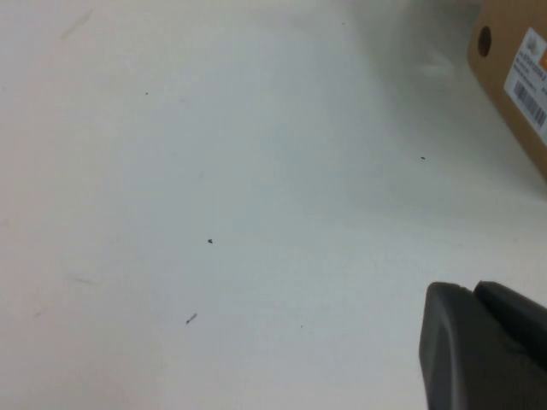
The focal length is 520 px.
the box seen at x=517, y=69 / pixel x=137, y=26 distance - 31.2 cm
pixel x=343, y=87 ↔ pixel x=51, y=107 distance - 21.8 cm
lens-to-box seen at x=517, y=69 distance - 38.6 cm
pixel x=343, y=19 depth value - 51.8 cm
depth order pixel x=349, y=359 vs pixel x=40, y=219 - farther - pixel x=40, y=219
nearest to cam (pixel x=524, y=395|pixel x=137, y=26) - pixel x=524, y=395
